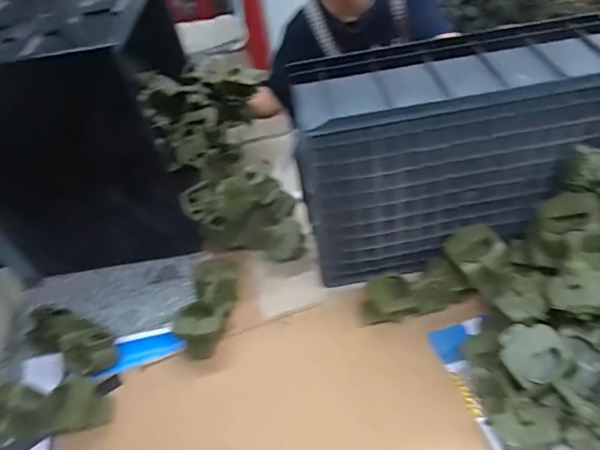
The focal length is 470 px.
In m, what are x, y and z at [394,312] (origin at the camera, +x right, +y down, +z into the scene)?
(0.151, 0.139, 0.740)

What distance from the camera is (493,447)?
627 millimetres

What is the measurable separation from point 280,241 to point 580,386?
540 mm

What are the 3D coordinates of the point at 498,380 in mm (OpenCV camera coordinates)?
(274, 214, 635)

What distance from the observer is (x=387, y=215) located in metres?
0.73

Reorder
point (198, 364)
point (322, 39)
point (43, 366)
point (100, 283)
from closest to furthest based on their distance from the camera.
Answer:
point (198, 364) < point (43, 366) < point (100, 283) < point (322, 39)

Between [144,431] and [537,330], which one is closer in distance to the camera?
[537,330]

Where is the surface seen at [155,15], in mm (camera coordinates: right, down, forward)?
(-332, -487, 1124)

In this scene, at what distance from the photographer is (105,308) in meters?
0.93

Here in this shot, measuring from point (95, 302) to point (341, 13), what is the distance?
2.886 feet

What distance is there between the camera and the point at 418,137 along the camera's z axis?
0.65 meters

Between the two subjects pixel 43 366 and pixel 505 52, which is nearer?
pixel 505 52

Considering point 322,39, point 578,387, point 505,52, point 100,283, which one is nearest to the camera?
point 578,387

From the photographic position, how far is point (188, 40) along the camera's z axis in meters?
2.35

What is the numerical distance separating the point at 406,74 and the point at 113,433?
2.275 ft

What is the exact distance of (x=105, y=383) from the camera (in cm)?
77.0

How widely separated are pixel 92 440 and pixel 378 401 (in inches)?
16.96

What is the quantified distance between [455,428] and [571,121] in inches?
18.18

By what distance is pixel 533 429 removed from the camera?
57.5 cm

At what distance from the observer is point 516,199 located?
741 mm

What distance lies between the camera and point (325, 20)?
48.67 inches

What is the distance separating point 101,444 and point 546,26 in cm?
91.6

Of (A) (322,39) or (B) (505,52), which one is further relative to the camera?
(A) (322,39)
